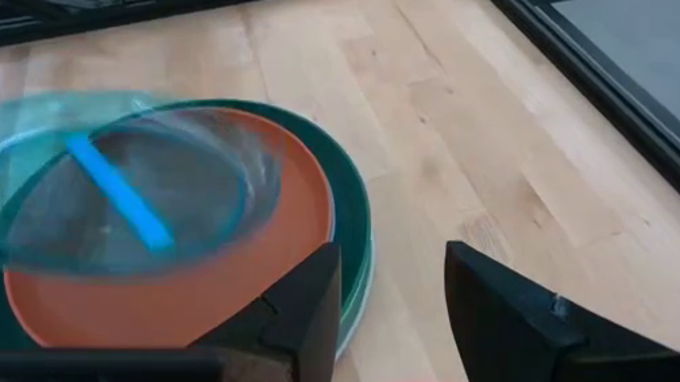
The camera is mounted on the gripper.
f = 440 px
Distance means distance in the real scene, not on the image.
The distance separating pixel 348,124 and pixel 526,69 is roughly 20.9 cm.
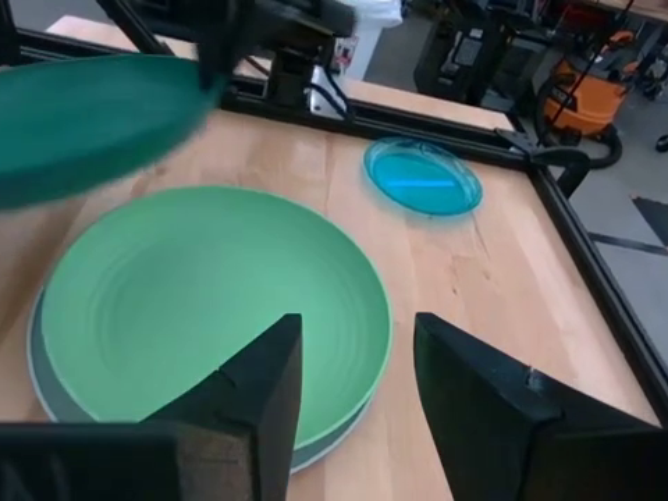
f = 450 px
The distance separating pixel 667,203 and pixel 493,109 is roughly 122.5 cm.
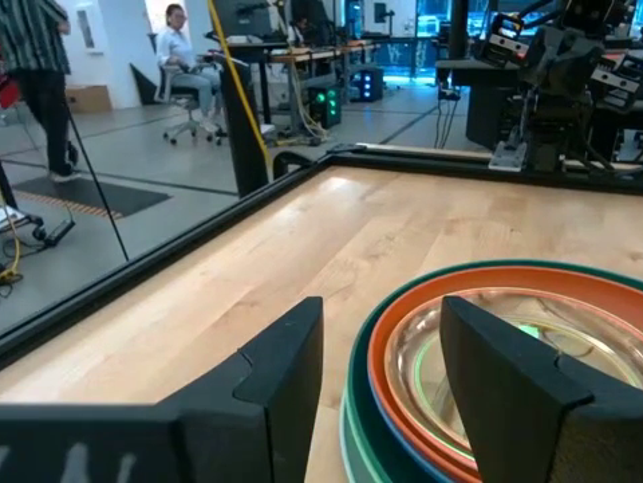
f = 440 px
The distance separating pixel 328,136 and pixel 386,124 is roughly 74.8 cm.
